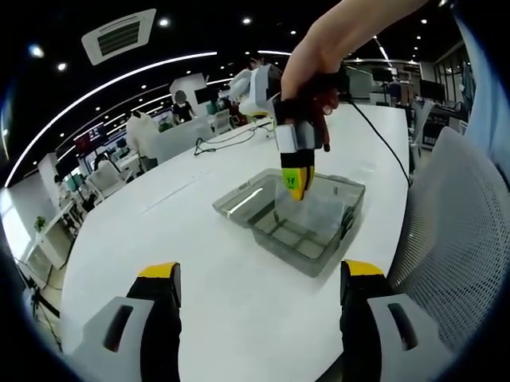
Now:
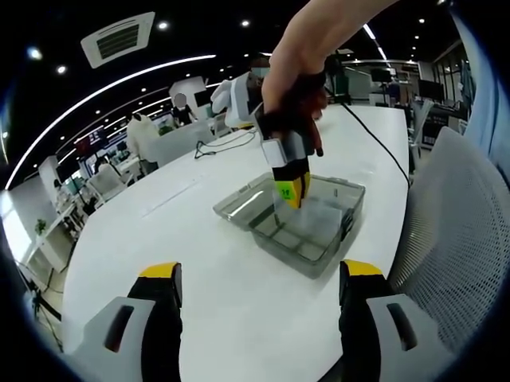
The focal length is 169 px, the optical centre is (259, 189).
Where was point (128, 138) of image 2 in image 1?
[128, 135]
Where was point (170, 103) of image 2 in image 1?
[171, 99]
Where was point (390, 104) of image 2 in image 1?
[390, 104]
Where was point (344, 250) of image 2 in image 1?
[344, 248]
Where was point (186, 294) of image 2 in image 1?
[184, 294]
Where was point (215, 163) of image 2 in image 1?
[215, 160]
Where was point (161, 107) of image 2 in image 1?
[161, 104]
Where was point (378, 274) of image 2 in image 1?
[379, 274]
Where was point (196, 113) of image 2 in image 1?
[196, 110]
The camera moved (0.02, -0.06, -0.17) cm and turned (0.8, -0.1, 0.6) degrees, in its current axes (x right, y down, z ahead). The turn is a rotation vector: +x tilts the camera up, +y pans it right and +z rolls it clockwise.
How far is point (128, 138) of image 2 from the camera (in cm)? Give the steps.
Match in image 1: (128, 135)
Lens distortion: too large to triangulate
Depth: about 166.1 cm
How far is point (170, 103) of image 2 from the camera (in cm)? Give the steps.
Match in image 1: (171, 99)
Lens distortion: too large to triangulate
Depth: about 441.9 cm
